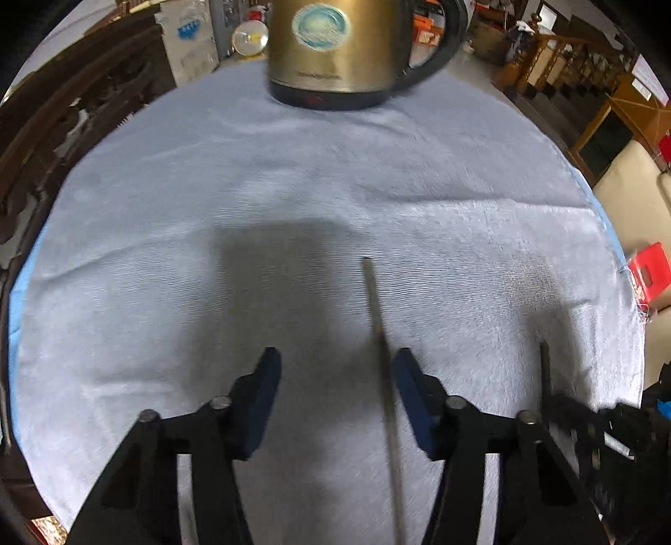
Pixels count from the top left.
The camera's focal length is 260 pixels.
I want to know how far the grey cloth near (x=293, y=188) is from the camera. about 17.9 cm
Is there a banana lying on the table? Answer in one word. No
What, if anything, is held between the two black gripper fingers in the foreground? The gripper isn't holding anything between its fingers.
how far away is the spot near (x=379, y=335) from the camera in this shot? about 14.4 cm
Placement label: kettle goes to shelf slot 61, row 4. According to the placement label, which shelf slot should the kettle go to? Slot 61
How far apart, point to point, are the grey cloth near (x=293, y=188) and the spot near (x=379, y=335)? about 12.0 cm
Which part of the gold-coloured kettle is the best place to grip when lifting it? Its black handle
